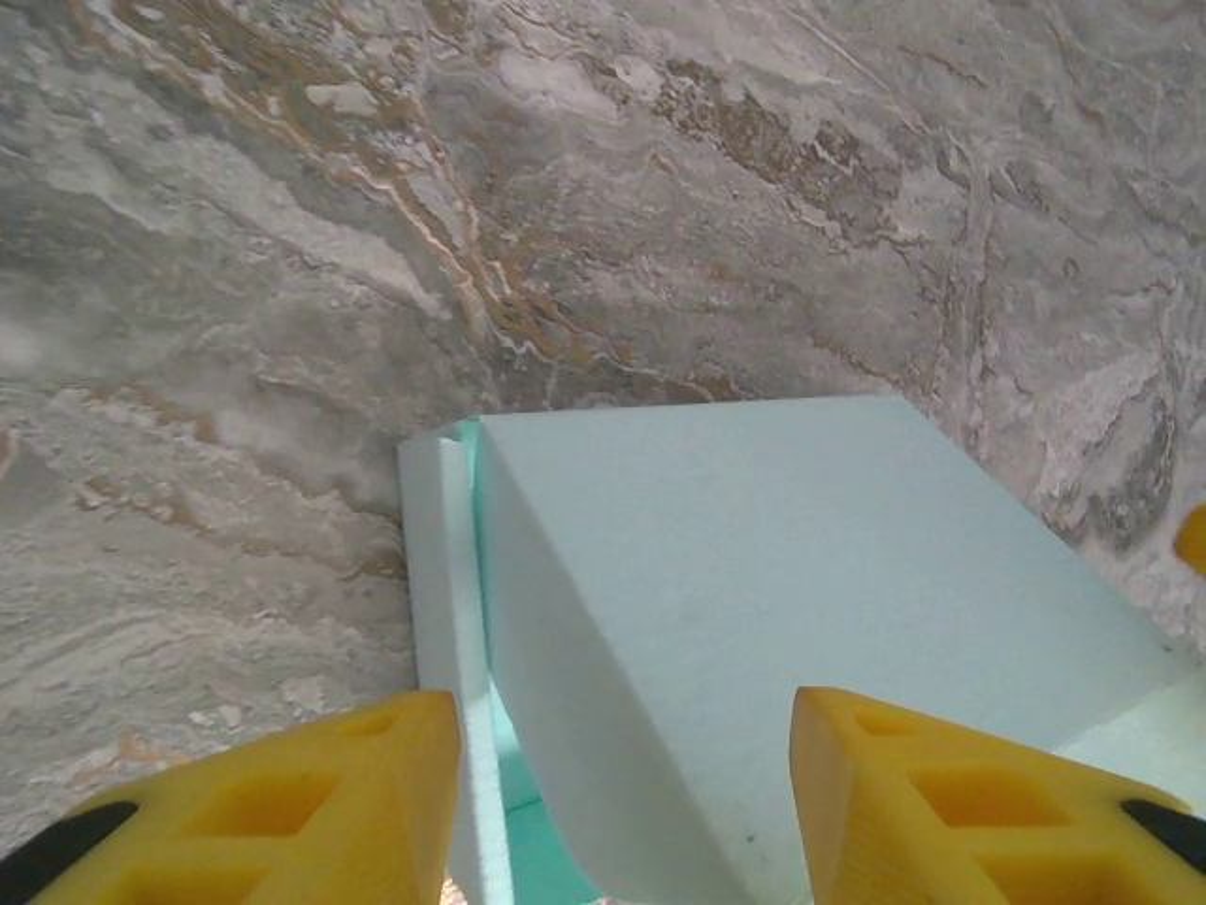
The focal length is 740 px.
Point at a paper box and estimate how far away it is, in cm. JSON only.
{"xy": [792, 566], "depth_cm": 15.2}
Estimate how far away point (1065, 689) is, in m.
0.15
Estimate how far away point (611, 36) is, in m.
0.22
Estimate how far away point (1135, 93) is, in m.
0.42
